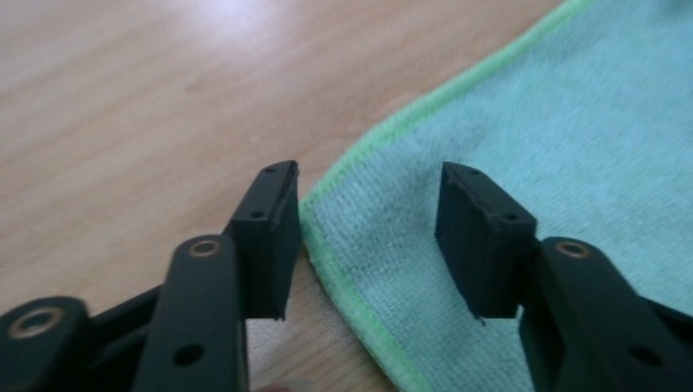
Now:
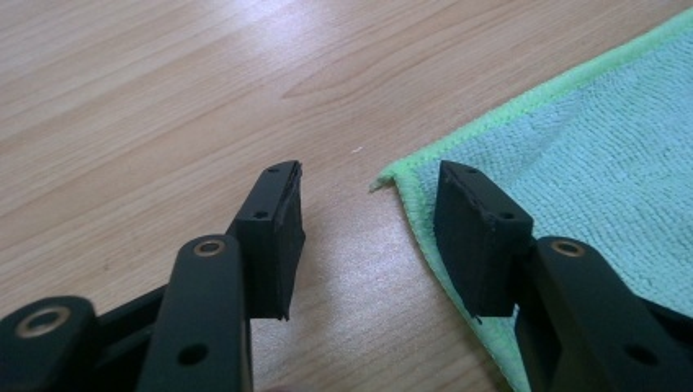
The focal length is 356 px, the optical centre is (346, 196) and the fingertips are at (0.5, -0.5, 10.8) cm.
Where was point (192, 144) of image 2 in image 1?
[94, 140]
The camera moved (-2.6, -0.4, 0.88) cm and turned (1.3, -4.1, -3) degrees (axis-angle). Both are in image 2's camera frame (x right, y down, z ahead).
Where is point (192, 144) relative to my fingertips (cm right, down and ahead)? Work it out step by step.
In image 1: (94, 140)
Lens distortion: small
With the camera's turn undone = (94, 140) rotated by (-1.3, 4.1, 3) degrees = (134, 139)
Disparity in x = 134 − 192 = -58 px
Pixels from centre = 134 − 346 = -212 px
Depth = (focal length × move right − pixels from centre × move ahead) ÷ disparity = (356 × (-2.6) − (-212) × 0.88) ÷ (-58) = (-925.6 − (-186.56)) ÷ (-58) = -739.04 ÷ (-58) = 12.7 cm
Right of the camera = (x − centre x) × depth ÷ focal length = (192 − 346) × 12.7 ÷ 356 = -5.5 cm
Down from the camera = (y − centre y) × depth ÷ focal length = (144 − 196) × 12.7 ÷ 356 = -1.9 cm
Offset = (right, down, depth) − fingertips = (-5.5, -1.9, 12.7) − (0.5, -0.5, 10.8) = (-6.0, -1.4, 1.9) cm
Would closing now pinch that exact spot? no
